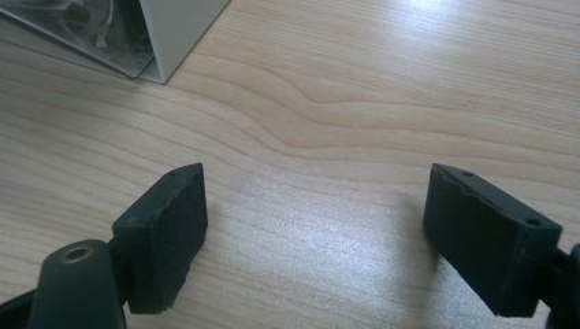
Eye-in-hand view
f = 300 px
Query: Give the 3D distance separating the surface at x=344, y=125 and the surface at x=203, y=99.
Result: 0.063 m
Query: Farther one, the surface at x=374, y=14 or the surface at x=441, y=239?
Result: the surface at x=374, y=14
Query: Could you check if the surface at x=218, y=158 is closer to the camera than 0.05 m?
Result: no
Query: what is distance of the surface at x=344, y=125 to the camera
Result: 0.126 m
Query: How far does the surface at x=70, y=71 lie from the point of view of this shot?
Result: 0.141 m
